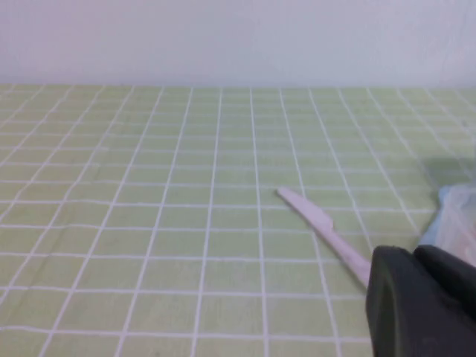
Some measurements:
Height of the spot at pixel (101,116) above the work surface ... 0.0 cm.
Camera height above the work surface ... 24.2 cm.
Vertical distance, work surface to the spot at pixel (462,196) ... 5.8 cm.
